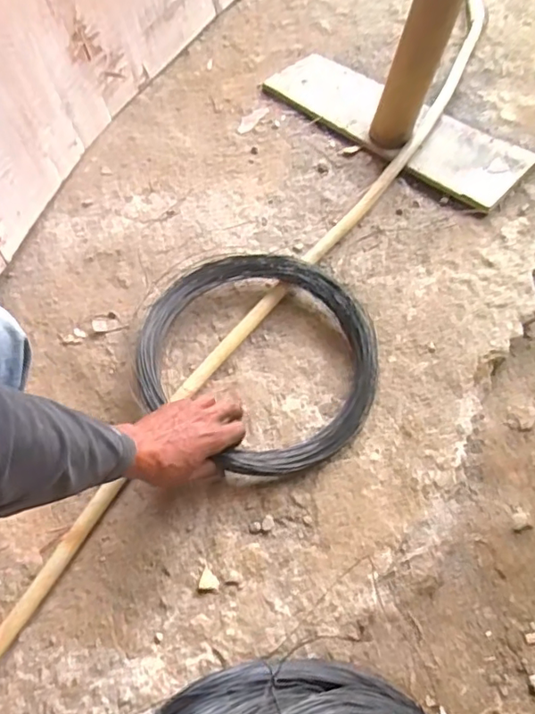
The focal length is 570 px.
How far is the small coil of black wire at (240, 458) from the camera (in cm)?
73.1
